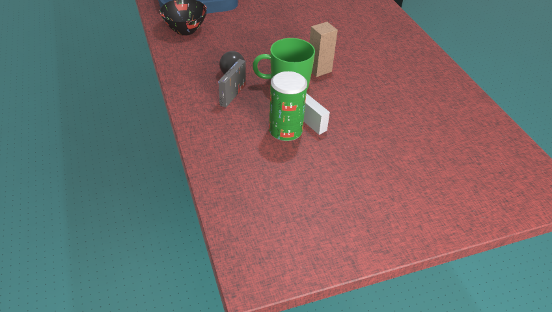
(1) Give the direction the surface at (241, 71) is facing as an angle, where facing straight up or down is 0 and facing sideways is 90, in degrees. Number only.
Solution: 89
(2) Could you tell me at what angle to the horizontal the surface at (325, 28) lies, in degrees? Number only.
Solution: 1
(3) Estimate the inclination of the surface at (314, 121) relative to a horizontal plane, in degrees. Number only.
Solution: 90
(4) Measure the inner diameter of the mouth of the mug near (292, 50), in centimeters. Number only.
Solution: 8.7
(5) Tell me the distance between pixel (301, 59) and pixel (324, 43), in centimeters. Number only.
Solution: 6.3
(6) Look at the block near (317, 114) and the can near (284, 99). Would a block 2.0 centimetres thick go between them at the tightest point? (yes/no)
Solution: no
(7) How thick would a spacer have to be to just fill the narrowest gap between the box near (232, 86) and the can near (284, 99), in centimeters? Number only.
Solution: 10.5
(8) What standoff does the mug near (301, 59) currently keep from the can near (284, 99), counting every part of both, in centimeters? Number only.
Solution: 7.5
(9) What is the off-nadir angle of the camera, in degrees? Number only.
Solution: 45
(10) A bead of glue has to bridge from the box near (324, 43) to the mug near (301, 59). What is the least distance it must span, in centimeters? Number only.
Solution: 1.8
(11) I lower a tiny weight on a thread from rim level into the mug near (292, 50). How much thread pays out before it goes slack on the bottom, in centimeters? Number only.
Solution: 7.8
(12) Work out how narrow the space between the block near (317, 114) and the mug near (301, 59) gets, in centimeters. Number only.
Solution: 4.4
